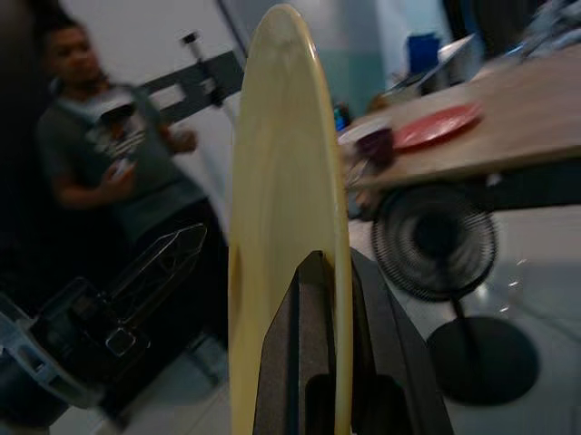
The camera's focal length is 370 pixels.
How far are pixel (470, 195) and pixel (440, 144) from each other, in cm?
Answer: 15.8 cm
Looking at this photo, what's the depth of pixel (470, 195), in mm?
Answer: 838 mm
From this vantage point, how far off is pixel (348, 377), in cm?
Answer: 6.4 cm
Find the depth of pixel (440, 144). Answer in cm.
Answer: 76.7 cm
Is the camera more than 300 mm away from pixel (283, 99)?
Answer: No
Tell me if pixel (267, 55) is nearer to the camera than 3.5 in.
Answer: No
